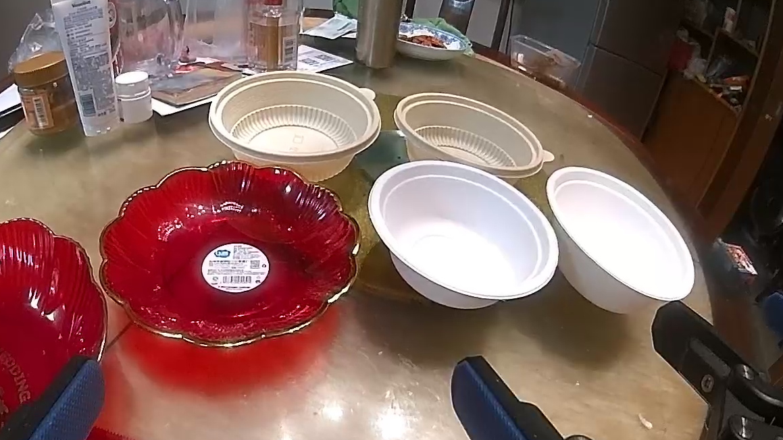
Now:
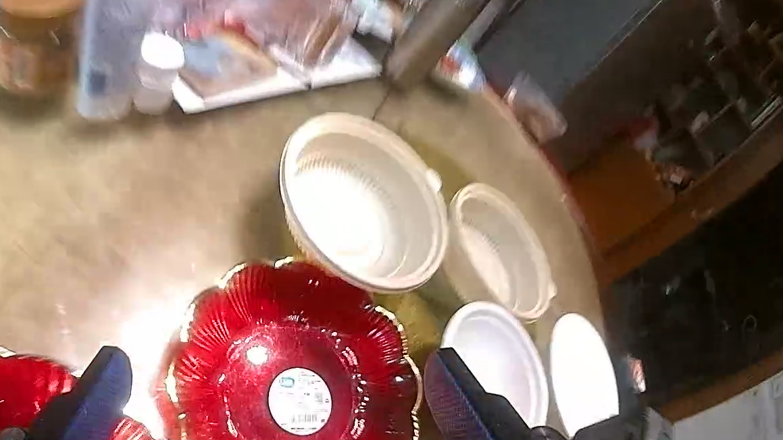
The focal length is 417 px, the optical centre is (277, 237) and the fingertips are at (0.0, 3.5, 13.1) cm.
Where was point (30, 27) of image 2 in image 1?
[37, 80]
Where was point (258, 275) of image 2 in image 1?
[189, 176]
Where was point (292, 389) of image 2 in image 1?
[228, 258]
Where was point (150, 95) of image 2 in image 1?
[133, 110]
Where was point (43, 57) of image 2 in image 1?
[52, 100]
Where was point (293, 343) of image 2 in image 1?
[227, 224]
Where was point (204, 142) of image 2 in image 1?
[187, 138]
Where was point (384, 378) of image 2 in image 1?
[320, 234]
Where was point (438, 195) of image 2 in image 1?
[370, 97]
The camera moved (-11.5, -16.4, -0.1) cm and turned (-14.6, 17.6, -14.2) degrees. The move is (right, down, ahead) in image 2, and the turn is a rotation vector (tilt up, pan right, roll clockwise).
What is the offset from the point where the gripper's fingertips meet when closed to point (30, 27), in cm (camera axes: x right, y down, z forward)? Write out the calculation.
Match in image 1: (37, 80)
Lens distortion: too large to triangulate
Estimated depth ~ 21.4 cm
Right of the camera ~ -16.4 cm
Down from the camera ~ -13.9 cm
Offset = (right, down, depth) - fingertips = (-16.4, -13.9, 21.4) - (0.0, 3.5, 13.1) = (-16.4, -17.4, 8.3) cm
If I closed now, would that point be between the fingertips? no
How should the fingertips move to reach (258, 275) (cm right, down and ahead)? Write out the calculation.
Match in image 1: (189, 176)
Lens distortion: small
With the camera's turn undone = (189, 176) rotated by (14.6, -17.6, 14.2) degrees = (64, 3)
Shift in y = 3 - 275 = -272 px
Pixels from centre = 3 - 237 = -234 px
Depth = (focal length * move down - pixels from centre * move ahead) / shift = (417 * (-16.4) - (-234) * (-0.1)) / (-272) = (-6838.8 - 23.4) / (-272) = -6862.2 / (-272) = 25.2 cm
Right of the camera = (x - centre x) * depth / focal length = (258 - 277) * 25.2 / 417 = -1.1 cm
Down from the camera = (y - centre y) * depth / focal length = (275 - 237) * 25.2 / 417 = 2.3 cm
Offset = (right, down, depth) - fingertips = (-1.1, 2.3, 25.2) - (0.0, 3.5, 13.1) = (-1.1, -1.2, 12.1) cm
If I closed now, would that point be between the fingertips? no
